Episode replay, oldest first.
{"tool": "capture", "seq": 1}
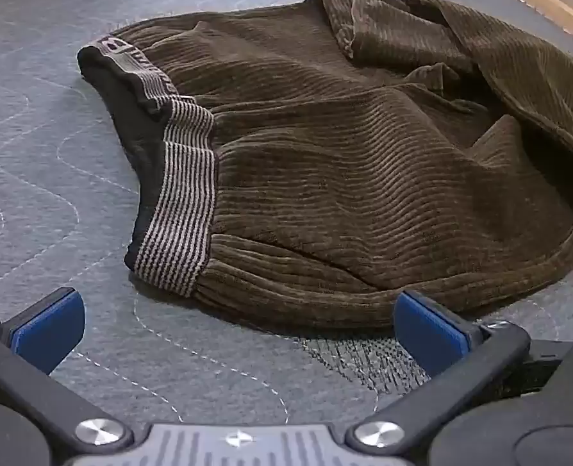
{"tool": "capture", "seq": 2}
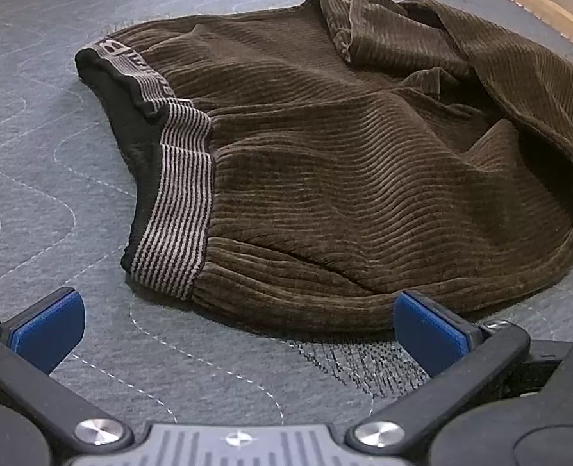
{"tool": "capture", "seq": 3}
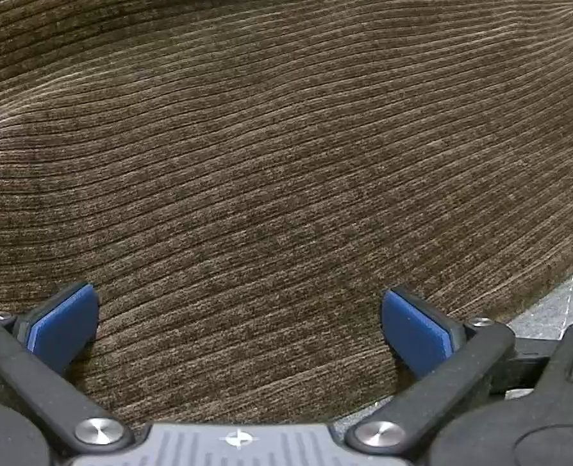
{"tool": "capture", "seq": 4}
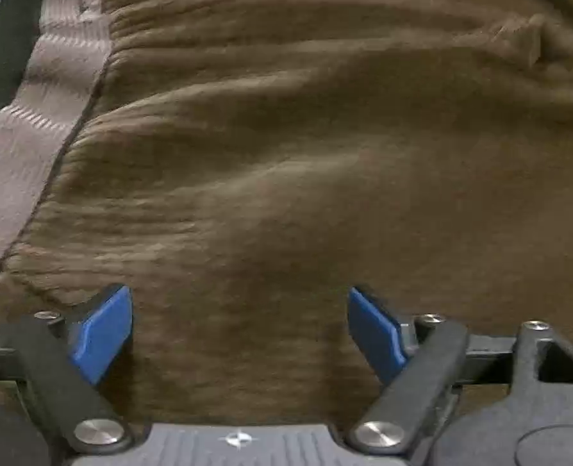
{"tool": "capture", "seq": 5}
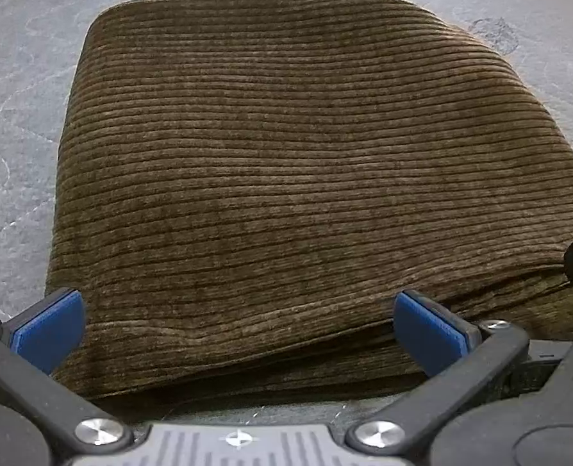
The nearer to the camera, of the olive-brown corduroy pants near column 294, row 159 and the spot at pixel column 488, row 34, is the olive-brown corduroy pants near column 294, row 159.
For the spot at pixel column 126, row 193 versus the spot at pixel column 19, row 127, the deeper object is the spot at pixel column 19, row 127.
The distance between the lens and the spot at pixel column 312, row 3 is 27.8 cm.
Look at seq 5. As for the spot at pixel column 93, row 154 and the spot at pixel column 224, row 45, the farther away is the spot at pixel column 224, row 45.
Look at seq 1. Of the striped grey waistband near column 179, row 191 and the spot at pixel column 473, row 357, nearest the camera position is the spot at pixel column 473, row 357.
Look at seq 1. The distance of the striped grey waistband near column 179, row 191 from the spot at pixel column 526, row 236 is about 27.8 cm.
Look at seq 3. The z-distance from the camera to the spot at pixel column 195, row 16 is 20.0 cm.
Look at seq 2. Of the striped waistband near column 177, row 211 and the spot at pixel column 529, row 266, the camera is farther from the spot at pixel column 529, row 266.
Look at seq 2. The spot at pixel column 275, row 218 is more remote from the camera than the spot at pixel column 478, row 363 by 22.4 cm.
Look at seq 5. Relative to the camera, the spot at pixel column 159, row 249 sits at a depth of 19.8 cm.
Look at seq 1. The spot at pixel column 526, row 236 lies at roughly 36.5 cm from the camera.
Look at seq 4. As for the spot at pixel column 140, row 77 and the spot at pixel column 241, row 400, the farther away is the spot at pixel column 140, row 77.
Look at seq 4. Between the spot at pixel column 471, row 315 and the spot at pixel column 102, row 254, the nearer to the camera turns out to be the spot at pixel column 102, row 254.
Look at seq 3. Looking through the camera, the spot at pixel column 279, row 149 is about 17.3 cm away.
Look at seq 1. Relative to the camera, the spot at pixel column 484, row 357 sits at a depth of 8.5 cm.
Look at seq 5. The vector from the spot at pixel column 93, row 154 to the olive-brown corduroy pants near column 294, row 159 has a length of 9.8 cm.
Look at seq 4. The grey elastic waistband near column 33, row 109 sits 18.5 cm from the camera.
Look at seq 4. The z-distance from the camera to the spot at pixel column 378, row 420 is 7.0 cm.
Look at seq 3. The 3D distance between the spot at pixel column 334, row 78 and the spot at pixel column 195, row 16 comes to 7.0 cm.
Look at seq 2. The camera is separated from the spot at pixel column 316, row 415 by 24.5 cm.
